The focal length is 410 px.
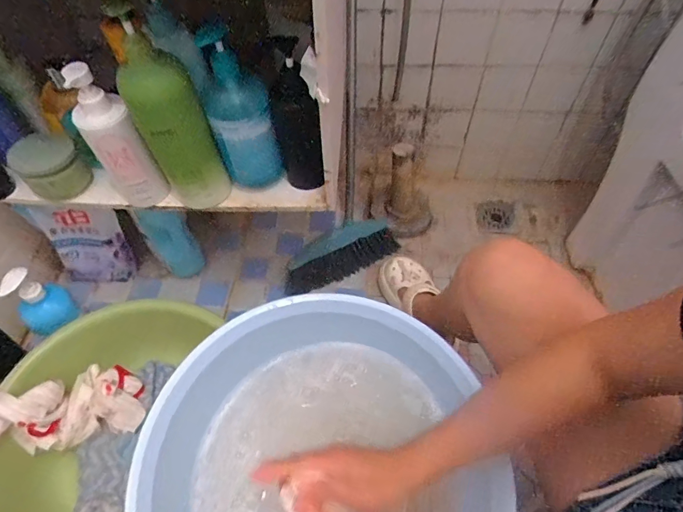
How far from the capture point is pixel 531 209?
1083mm

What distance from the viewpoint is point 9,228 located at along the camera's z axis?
78.6 centimetres

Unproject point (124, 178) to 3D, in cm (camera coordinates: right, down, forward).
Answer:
(-30.0, -10.7, 56.9)

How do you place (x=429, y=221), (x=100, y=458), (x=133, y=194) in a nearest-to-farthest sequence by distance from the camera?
(x=133, y=194) → (x=100, y=458) → (x=429, y=221)

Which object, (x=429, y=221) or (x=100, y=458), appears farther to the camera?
(x=429, y=221)

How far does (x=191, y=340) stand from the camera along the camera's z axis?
76.7cm

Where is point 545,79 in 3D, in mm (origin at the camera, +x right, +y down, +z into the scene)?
(468, -406, 943)

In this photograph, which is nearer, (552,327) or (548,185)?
(552,327)

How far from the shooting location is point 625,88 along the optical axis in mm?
1027

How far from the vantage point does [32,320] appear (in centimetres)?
76.0

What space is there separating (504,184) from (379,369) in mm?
821

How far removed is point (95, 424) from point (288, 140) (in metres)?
0.563

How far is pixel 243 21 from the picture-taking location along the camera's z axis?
0.448 m

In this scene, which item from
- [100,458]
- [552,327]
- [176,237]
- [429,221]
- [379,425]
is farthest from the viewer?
[429,221]

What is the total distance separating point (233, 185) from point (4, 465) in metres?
0.562

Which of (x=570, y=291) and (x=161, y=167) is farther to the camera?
(x=161, y=167)

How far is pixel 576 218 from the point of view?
1038 mm

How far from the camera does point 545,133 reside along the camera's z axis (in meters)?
1.086

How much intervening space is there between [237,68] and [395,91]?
20.98 inches

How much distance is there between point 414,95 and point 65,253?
2.737ft

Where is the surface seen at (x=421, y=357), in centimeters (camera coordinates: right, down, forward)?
(10.5, 13.3, 53.8)

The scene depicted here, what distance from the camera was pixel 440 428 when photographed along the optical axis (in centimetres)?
39.0

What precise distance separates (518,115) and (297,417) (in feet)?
2.943
